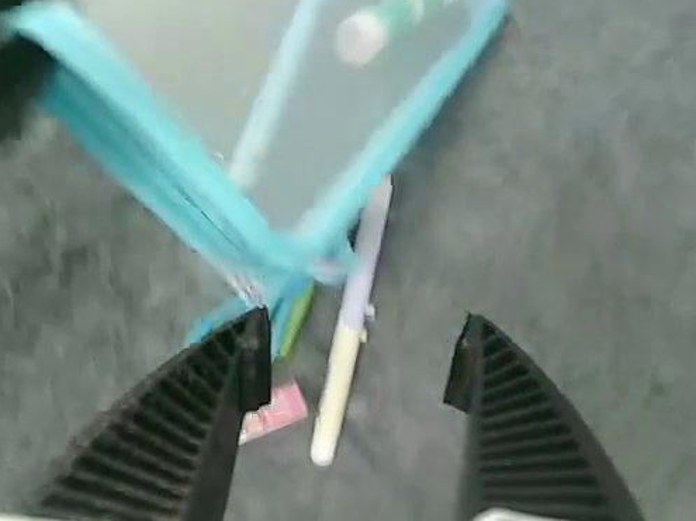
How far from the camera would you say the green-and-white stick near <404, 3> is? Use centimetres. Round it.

About 30 cm.

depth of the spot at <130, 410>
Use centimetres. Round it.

Close to 10 cm.

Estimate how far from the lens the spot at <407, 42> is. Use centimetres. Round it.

Approximately 30 cm.

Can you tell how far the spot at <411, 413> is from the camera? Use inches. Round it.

It's 12 in away.

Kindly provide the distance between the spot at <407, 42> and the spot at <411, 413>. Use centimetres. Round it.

Just about 18 cm.

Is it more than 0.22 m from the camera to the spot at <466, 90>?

yes

